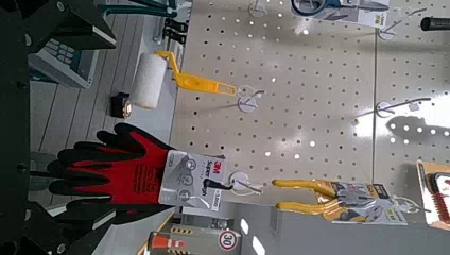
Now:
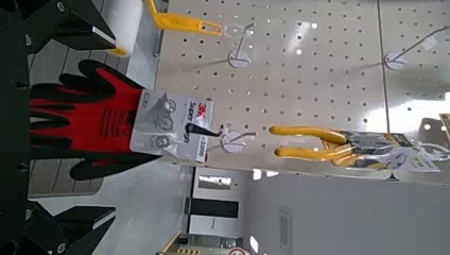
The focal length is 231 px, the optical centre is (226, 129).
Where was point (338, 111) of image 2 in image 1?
[331, 154]
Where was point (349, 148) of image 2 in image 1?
[336, 203]
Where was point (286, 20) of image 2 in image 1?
[291, 67]
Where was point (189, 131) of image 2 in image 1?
[206, 185]
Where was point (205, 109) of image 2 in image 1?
[220, 167]
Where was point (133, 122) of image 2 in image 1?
[161, 180]
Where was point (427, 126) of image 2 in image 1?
[405, 171]
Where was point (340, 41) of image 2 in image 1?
[338, 89]
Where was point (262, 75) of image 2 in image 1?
[267, 120]
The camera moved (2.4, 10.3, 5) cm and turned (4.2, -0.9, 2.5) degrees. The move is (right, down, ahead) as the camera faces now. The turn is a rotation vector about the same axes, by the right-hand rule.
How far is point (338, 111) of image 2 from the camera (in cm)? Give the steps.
In image 1: (331, 154)
Lens distortion: small
Corrected for the turn = (331, 154) rotated by (-4.2, 0.9, -2.5) degrees = (338, 167)
Parallax in y = 167 − 111 = 56 px
Pixels from centre = 167 − 129 = 38 px
Depth = (focal length × move down − pixels from centre × move ahead) / parallax = (231 × 10.3 − 38 × 5) / 56 = (2379.3 − 190) / 56 = 2189.3 / 56 = 39.1 cm
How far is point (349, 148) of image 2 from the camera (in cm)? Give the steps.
In image 1: (336, 203)
Lens distortion: small
Corrected for the turn = (336, 203) rotated by (-4.2, 0.9, -2.5) degrees = (347, 218)
Parallax in y = 218 − 148 = 70 px
Pixels from centre = 218 − 129 = 89 px
Depth = (focal length × move down − pixels from centre × move ahead) / parallax = (231 × 10.3 − 89 × 5) / 70 = (2379.3 − 445) / 70 = 1934.3 / 70 = 27.6 cm
